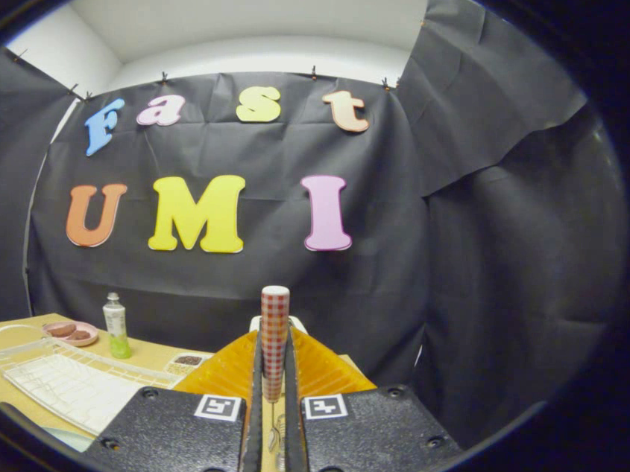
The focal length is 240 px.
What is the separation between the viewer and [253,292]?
0.744m

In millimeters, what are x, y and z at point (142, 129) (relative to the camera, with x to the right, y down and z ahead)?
(-733, -551, 748)

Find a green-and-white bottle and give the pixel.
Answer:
[116, 326]

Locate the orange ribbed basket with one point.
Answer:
(323, 369)

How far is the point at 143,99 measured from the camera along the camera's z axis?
2.512ft

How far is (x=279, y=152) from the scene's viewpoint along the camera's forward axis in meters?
0.861

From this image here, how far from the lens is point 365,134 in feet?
3.070

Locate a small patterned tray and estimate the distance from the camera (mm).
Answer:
(187,362), 493 mm

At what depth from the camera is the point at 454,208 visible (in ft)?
2.346

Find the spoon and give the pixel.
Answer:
(274, 321)

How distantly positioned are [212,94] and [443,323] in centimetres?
142.3

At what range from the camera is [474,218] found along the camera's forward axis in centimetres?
61.4

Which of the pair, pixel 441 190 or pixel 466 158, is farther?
pixel 441 190

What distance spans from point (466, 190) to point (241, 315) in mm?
865

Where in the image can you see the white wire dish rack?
(68,381)

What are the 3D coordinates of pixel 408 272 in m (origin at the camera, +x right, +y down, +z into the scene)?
(0.352, 0.151, 0.842)

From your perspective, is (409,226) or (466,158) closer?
(466,158)

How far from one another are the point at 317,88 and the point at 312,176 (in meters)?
0.586

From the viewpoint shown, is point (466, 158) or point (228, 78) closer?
point (466, 158)

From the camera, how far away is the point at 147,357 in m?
0.468

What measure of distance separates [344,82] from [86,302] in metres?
1.673

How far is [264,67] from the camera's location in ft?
3.032
